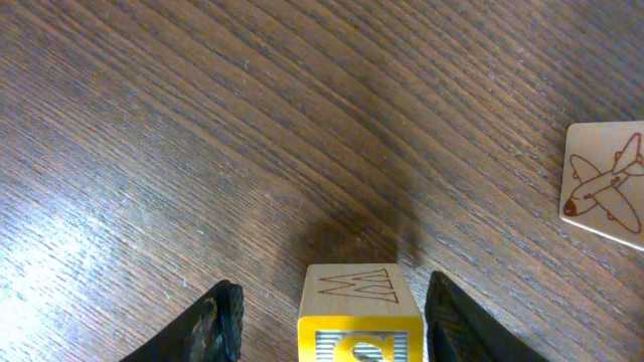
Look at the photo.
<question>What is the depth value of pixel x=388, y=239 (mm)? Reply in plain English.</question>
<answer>From the lens, pixel x=388, y=239 is about 109 millimeters away.</answer>
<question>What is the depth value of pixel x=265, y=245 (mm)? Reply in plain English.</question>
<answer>From the lens, pixel x=265, y=245 is about 112 millimeters away.</answer>
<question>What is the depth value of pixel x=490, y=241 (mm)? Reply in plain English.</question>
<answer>From the lens, pixel x=490, y=241 is about 108 millimeters away.</answer>
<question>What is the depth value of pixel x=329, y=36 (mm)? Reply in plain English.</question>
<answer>From the lens, pixel x=329, y=36 is about 101 millimeters away.</answer>
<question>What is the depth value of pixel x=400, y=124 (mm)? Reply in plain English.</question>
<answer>From the lens, pixel x=400, y=124 is about 104 millimeters away.</answer>
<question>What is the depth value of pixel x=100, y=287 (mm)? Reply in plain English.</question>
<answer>From the lens, pixel x=100, y=287 is about 116 millimeters away.</answer>
